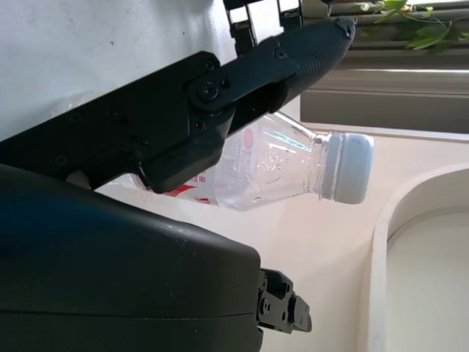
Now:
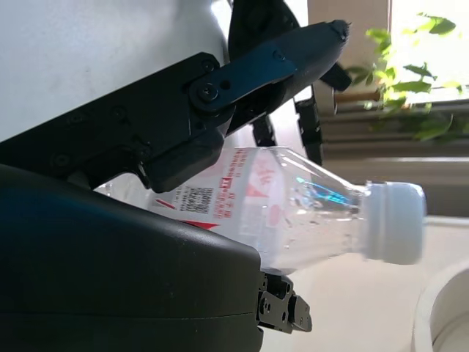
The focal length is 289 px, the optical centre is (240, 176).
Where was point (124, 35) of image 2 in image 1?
out of view
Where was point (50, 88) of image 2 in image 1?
[27, 22]
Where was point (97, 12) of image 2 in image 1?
out of view
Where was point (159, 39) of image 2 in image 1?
out of view
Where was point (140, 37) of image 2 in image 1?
out of view
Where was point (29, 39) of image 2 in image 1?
out of view
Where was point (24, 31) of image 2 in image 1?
out of view
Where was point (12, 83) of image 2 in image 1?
out of view
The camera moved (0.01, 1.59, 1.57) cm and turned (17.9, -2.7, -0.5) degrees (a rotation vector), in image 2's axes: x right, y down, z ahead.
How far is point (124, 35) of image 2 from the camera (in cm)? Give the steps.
Same point in image 1: out of view, so can't triangulate
Depth by eye ≈ 18.2 cm
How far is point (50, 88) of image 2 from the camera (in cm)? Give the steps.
Same point in image 1: (27, 22)
Lens distortion: small
Corrected for the turn = (27, 22) rotated by (-17.9, 2.7, 0.5) degrees = (68, 126)
Disparity in y = 126 - 88 = 38 px
Pixels from centre = 126 - 176 = -50 px
Depth = (focal length × move down - pixels from centre × move ahead) / disparity = (289 × 1.59 - (-50) × 1.57) / 38 = (459.51 - (-78.5)) / 38 = 538.01 / 38 = 14.2 cm
